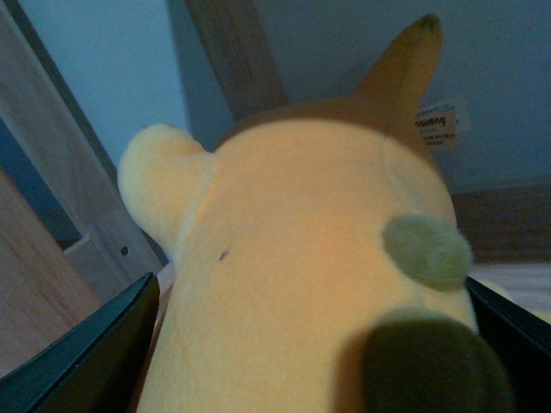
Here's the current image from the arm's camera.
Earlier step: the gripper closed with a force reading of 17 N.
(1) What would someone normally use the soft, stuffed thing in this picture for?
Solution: Playing with or cuddling
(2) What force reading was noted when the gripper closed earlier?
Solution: The force reading was 17 N.
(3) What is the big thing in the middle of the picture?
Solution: It is a yellow plush toy with green patches.
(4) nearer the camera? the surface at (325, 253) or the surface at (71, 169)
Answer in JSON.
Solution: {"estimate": "surface at (325, 253)"}
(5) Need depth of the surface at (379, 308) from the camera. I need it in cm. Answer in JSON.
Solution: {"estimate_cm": 6.1}
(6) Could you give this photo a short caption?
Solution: A soft yellow plush toy with green patches fills the view beside a wooden frame and a pale blue wall.
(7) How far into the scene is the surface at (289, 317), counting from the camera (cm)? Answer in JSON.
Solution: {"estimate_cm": 6.2}
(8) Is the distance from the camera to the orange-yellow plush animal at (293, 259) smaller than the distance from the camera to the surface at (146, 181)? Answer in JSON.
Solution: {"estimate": true}
